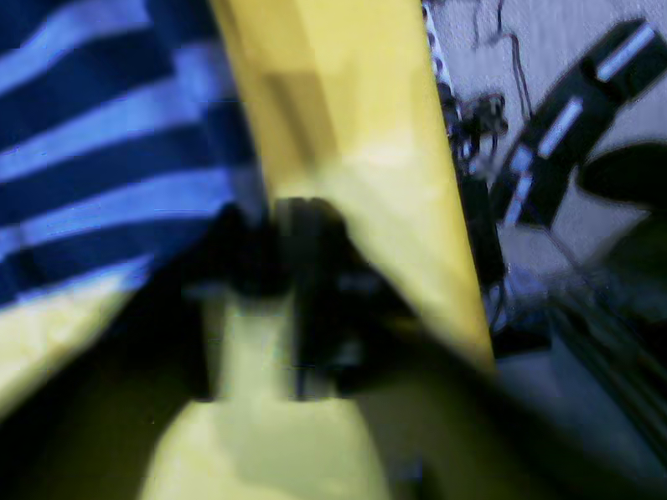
In this picture, how far from the camera is the point at (49, 115)? Reply in plain English.
Estimated at 12.7 centimetres.
How far away does the point at (133, 211) sit from the point where this was shot? Reply in plain English.
Close to 13.6 centimetres.
Let me know whether the point at (258, 18) is farther from the camera than 10 centimetres. Answer yes or no.
Yes
